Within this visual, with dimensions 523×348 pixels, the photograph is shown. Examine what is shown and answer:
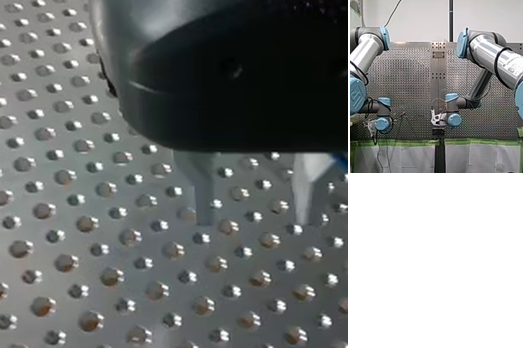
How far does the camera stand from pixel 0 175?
0.239 m

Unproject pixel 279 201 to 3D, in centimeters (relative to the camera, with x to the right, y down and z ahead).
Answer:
(5.2, 1.3, 23.7)

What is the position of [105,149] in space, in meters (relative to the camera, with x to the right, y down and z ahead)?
(-0.034, -0.012, 0.249)

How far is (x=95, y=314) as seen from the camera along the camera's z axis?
0.656ft

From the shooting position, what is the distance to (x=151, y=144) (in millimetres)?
253

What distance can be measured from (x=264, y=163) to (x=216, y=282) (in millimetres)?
70

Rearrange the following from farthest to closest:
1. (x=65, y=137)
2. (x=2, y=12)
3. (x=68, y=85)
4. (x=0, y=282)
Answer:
(x=2, y=12) → (x=68, y=85) → (x=65, y=137) → (x=0, y=282)

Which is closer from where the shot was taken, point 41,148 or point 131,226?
point 131,226

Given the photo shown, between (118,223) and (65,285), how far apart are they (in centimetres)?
3.5

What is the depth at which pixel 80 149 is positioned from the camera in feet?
0.819

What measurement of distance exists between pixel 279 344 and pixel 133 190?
0.096 meters

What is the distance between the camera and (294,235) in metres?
0.227

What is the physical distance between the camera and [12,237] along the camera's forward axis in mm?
218

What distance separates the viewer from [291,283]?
21.3cm

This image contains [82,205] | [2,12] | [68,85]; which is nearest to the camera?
[82,205]

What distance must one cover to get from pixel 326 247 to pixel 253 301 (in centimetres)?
4.5

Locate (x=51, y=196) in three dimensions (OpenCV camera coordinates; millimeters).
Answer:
(-55, 10, 231)

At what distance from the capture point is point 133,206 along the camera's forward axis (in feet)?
0.757

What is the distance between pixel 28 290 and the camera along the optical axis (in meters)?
0.205

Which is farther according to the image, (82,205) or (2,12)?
(2,12)

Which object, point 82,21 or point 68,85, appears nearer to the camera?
point 68,85

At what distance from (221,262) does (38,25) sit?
178mm

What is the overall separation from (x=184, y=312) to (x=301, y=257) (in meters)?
0.060
